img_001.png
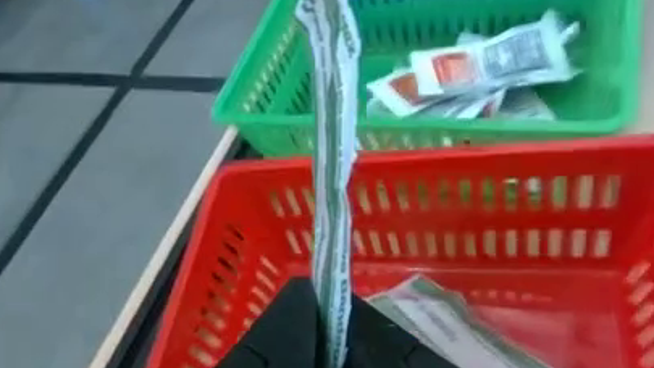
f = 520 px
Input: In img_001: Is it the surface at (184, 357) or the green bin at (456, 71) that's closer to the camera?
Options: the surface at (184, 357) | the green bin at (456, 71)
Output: the surface at (184, 357)
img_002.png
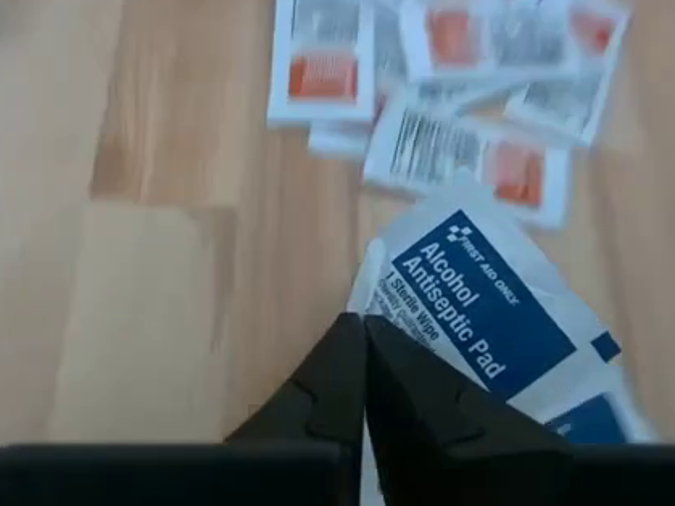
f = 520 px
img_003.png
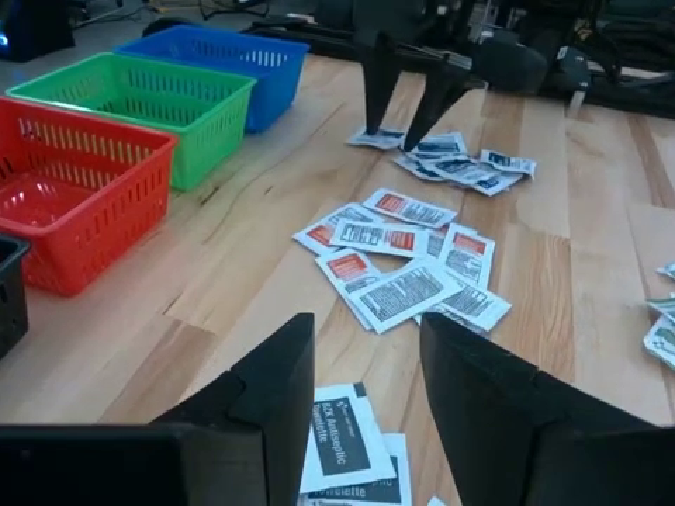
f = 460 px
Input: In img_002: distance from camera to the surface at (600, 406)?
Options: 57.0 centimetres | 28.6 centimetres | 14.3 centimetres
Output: 14.3 centimetres
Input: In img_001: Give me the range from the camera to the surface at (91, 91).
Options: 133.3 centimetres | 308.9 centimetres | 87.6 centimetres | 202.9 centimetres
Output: 202.9 centimetres
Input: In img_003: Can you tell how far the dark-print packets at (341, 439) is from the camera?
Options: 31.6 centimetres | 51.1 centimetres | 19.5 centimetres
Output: 19.5 centimetres
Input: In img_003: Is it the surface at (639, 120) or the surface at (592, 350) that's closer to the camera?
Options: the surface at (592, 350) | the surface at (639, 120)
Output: the surface at (592, 350)
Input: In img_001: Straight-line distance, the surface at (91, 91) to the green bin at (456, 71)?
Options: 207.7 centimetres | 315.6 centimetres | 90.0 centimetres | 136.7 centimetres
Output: 207.7 centimetres
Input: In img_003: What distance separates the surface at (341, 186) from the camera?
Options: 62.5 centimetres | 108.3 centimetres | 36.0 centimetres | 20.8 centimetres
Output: 36.0 centimetres
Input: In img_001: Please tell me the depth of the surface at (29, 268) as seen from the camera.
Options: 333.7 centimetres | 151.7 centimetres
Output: 151.7 centimetres
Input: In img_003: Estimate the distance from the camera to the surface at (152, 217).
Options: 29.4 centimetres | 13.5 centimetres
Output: 29.4 centimetres
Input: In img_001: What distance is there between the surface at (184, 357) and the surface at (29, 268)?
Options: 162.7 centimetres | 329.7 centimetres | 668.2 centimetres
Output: 162.7 centimetres
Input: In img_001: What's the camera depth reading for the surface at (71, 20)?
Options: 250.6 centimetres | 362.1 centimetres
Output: 250.6 centimetres
